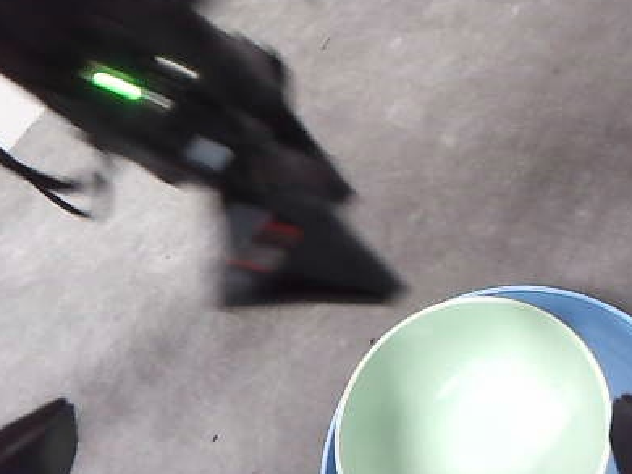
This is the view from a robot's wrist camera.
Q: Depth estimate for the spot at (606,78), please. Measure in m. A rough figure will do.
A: I'd estimate 0.50 m.
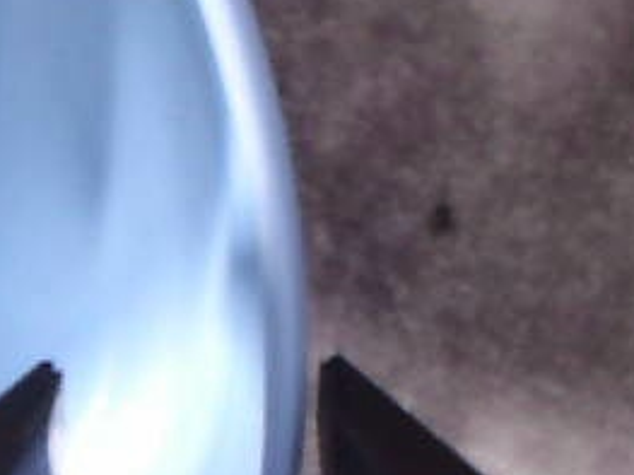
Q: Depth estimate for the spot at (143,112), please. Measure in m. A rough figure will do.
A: I'd estimate 0.13 m.
